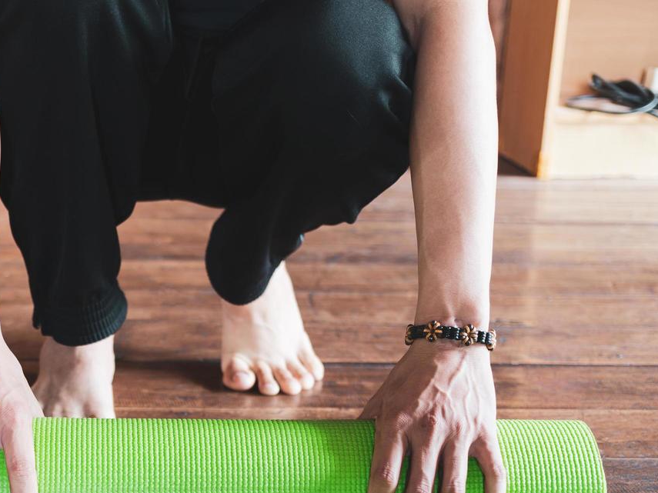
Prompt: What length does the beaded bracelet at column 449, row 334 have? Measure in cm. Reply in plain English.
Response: The object referred to as the beaded bracelet at column 449, row 334 is roughly 6.9 cm long.

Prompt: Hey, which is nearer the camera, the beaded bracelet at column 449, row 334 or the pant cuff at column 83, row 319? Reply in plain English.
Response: Looking at the beaded bracelet at column 449, row 334 and the pant cuff at column 83, row 319, the camera sits closer to the beaded bracelet.

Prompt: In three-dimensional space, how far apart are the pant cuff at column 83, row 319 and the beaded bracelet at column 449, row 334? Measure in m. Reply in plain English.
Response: The distance separating the pant cuff at column 83, row 319 and the beaded bracelet at column 449, row 334 is roughly 0.367 m.

